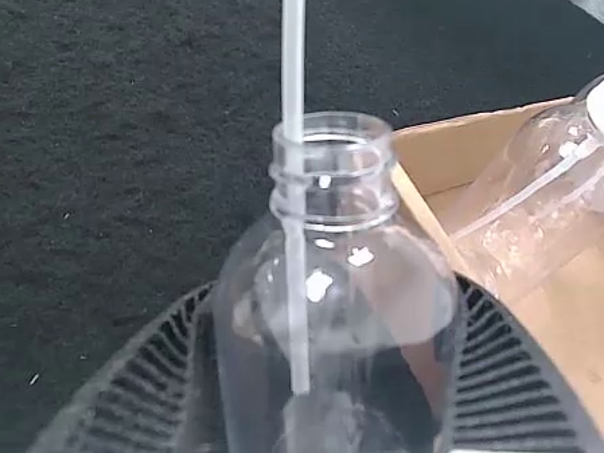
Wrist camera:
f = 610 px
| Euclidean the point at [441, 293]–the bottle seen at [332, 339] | 2.2 cm |
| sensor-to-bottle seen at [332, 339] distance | 9.9 cm |
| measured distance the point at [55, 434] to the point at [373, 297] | 5.0 cm |
